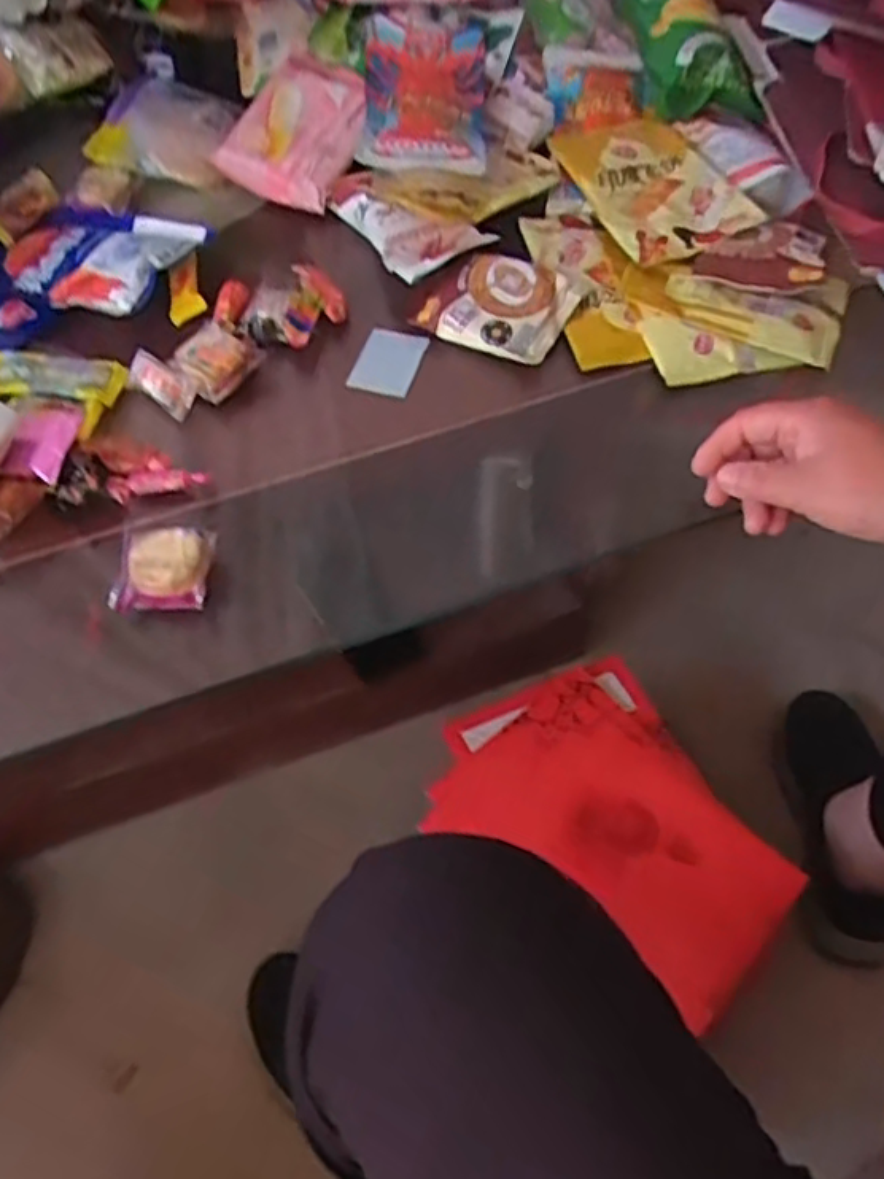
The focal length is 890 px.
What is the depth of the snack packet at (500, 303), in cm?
62.8
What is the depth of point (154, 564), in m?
0.502
